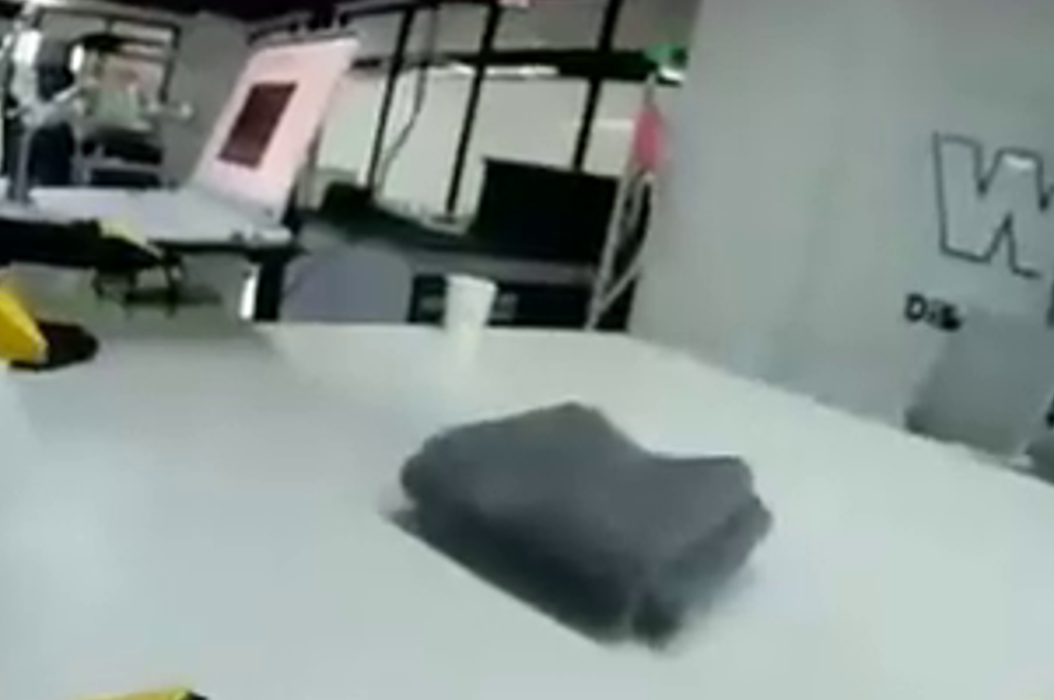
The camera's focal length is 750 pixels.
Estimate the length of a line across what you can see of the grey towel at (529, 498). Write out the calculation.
Physical span ≈ 20.4 cm
Opposite edges: (414, 459), (732, 569)
Span in pixels = √((732 − 414)² + (569 − 459)²) = 336 px
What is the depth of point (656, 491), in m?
0.45
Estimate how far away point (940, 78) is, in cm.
264.6
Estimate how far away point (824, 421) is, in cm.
104.9
